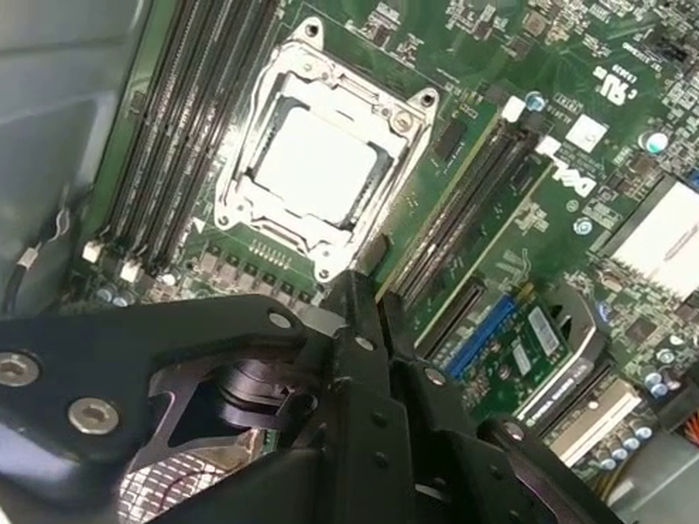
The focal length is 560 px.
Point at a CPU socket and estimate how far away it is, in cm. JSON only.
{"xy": [329, 147], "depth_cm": 24.4}
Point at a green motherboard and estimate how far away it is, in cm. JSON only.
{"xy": [545, 250], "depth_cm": 26.6}
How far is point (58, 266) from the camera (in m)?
0.280
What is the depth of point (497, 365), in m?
0.258
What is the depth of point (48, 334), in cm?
8.3
